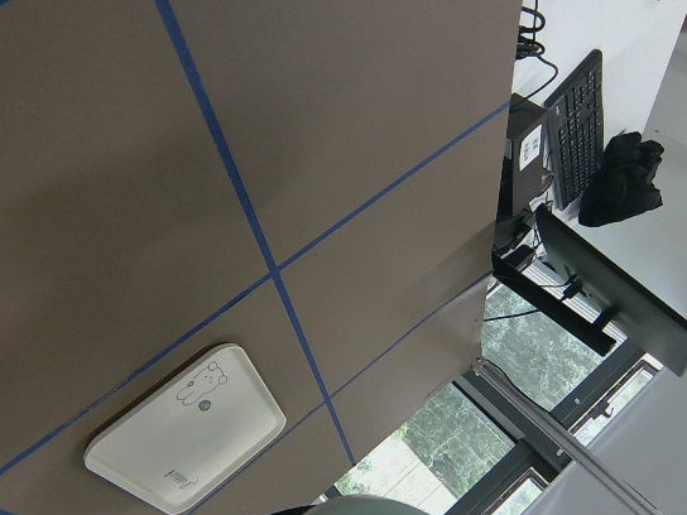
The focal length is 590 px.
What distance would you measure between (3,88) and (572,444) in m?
1.26

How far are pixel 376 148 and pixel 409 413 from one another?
846mm

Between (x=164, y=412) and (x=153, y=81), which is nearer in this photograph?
(x=153, y=81)

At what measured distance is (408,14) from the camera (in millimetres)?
579

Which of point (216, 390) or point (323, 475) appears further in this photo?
point (323, 475)

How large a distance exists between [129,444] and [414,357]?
2.001 feet

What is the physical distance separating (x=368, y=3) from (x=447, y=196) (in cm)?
36.9

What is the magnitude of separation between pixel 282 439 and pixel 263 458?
0.05m

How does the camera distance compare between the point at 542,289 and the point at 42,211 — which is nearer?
the point at 42,211

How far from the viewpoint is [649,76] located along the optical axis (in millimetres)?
1332

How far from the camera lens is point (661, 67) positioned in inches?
52.95

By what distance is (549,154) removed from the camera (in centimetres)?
121.6

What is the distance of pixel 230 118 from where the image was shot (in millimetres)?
512

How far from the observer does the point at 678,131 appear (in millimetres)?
2224

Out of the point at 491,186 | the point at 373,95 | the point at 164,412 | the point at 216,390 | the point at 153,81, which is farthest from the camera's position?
the point at 491,186

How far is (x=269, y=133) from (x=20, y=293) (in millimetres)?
258

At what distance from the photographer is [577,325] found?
1173 millimetres

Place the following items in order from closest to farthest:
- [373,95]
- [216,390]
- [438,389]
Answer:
[373,95]
[216,390]
[438,389]

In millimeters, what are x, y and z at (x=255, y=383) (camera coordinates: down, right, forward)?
(175, -122, 807)

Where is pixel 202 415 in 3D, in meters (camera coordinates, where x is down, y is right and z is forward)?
(0.212, -0.188, 0.772)

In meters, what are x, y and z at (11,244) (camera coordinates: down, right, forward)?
(-0.010, -0.257, 0.446)

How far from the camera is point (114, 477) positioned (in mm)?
711

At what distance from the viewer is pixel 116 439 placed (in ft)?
2.22
